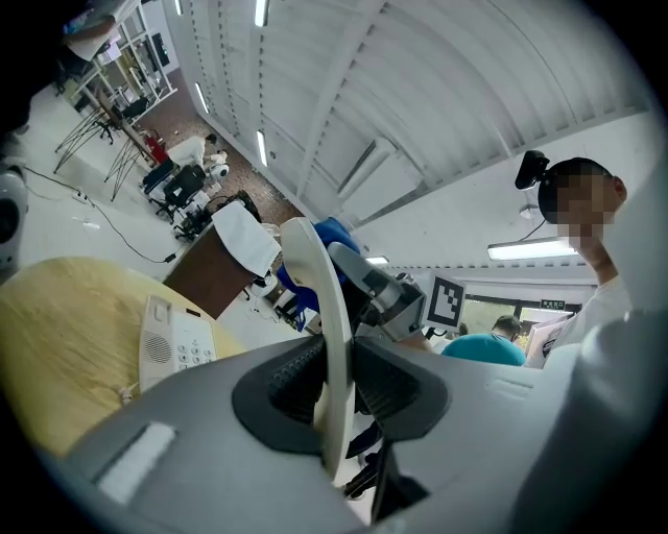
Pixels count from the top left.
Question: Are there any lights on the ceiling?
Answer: Yes, there are several long lights overhead.

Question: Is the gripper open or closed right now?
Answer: Closed around an object

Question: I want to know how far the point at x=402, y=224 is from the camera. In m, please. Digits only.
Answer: 2.75

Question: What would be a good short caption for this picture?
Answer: Robot gripper holding a white telephone handset

